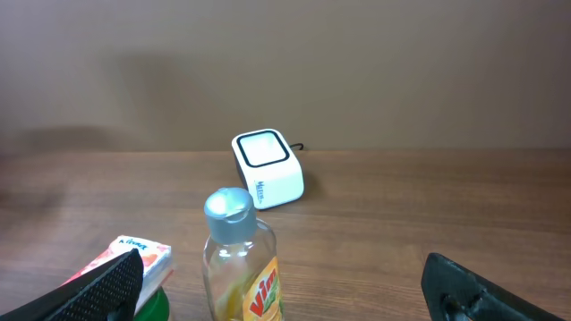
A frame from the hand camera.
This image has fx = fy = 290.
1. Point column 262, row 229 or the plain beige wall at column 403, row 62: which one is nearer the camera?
point column 262, row 229
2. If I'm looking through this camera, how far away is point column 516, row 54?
approx. 0.489 meters
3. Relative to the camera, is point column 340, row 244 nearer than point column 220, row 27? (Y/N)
Y
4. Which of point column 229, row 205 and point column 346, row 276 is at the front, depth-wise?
point column 229, row 205
